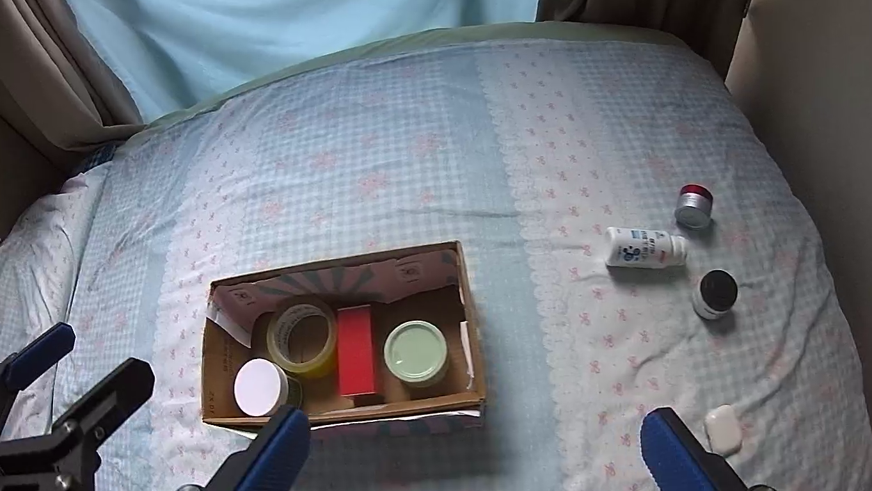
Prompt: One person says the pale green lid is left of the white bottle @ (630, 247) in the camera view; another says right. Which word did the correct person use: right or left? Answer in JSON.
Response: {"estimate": "left"}

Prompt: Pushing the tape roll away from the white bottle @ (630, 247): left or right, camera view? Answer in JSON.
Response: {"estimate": "left"}

